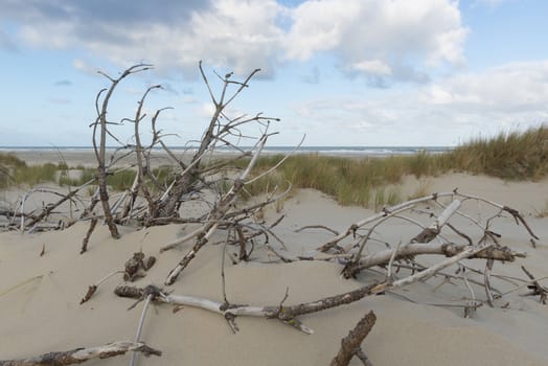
The length of the weathered wood @ (429, 249) is about eighty-four centimetres.
The direct distance between the weathered wood @ (429, 249) and the dead tree @ (103, 141) works out to two hundred five centimetres.
Along the camera's viewing axis, the weathered wood @ (429, 249) is two hundred fifty-three centimetres out.
